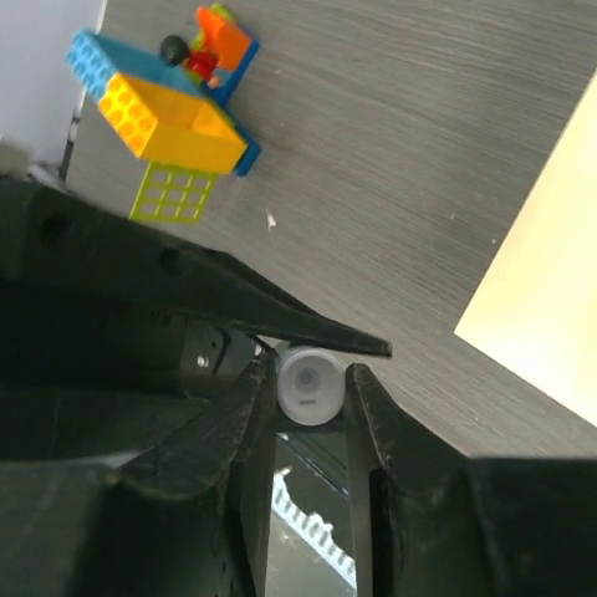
What side-to-side motion aligns the claw with the toy bricks at [161, 112], in mm? Roughly is fine. Left 117 millimetres
Along the direction of approach, how far does the toy bricks at [161, 112] lie ahead of the tips, in mm? Roughly is fine. 289 millimetres
